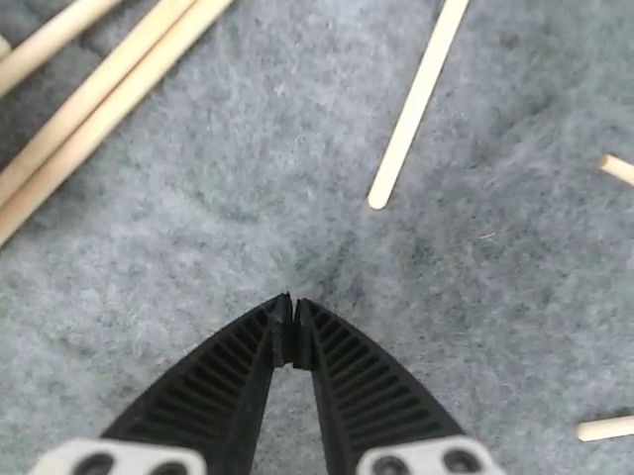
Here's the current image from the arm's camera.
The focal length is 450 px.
How far does the point at (235,21) sit from the point at (406,280) in metres? Roughly is fine.
0.09

The point at (406,280) — depth in metres? Roughly is fine.
0.14

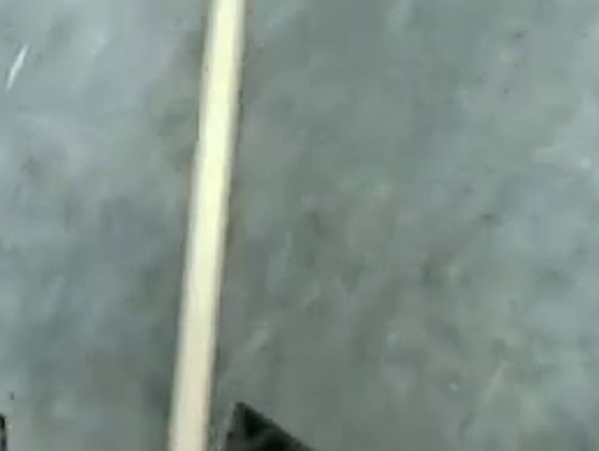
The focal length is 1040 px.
How far does the chopstick @ (195,352) sit from the point at (583,225) in metres? Roughly is fine.
0.08

The point at (583,225) — depth in metres? Roughly is fine.
0.21

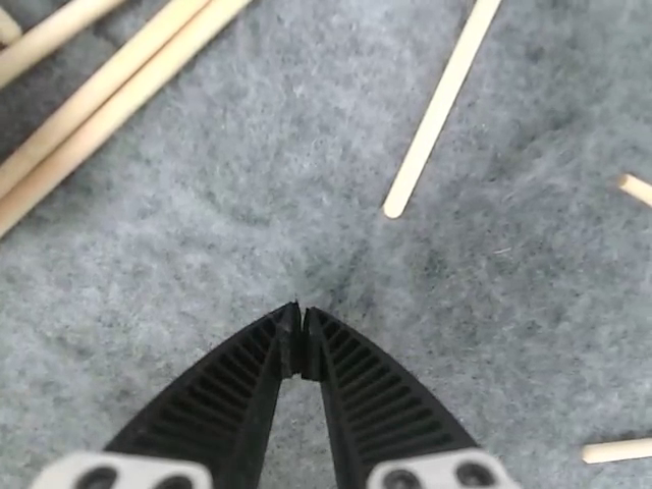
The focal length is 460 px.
How far does the loose chopstick @ (441,107) sit from the point at (323,188) in metres? Roughly is fine.
0.04

The point at (303,355) — depth in metres? Roughly is fine.
0.12

